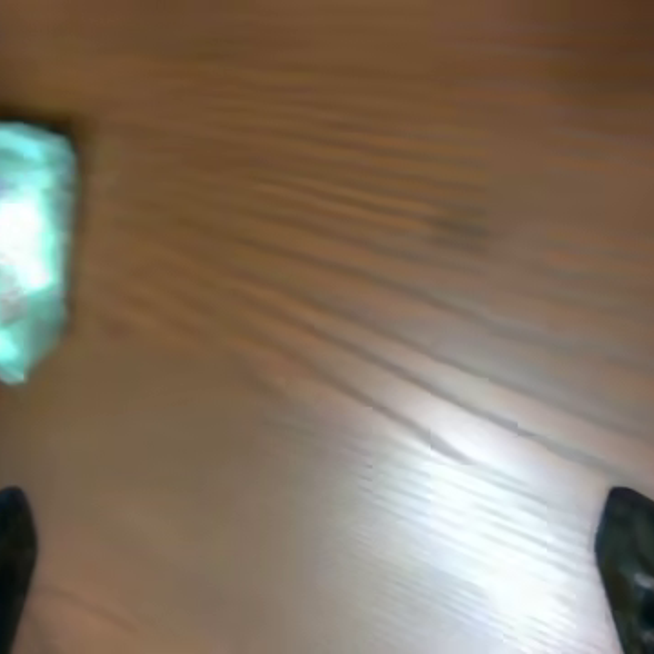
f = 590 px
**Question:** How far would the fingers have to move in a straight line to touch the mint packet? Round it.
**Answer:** 0.27 meters

